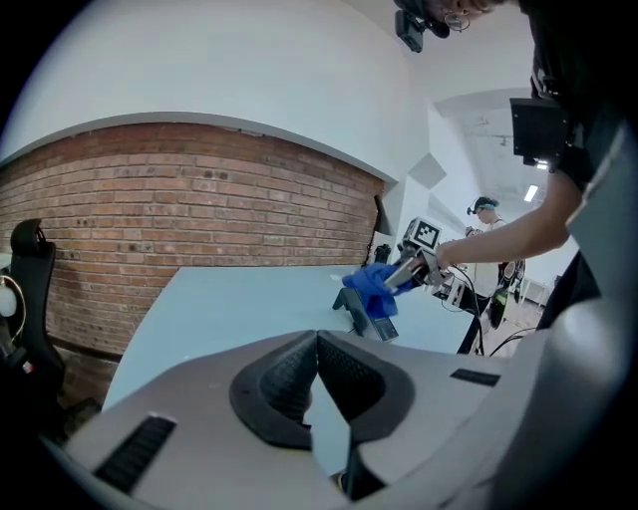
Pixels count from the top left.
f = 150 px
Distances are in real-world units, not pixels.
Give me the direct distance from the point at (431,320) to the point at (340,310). 38.7 centimetres
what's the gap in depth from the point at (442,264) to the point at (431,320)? 19.8 centimetres
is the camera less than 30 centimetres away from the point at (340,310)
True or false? false
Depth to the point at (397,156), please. 87.3 centimetres
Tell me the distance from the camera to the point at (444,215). 163.6 centimetres
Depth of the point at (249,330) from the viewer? 34.7 centimetres
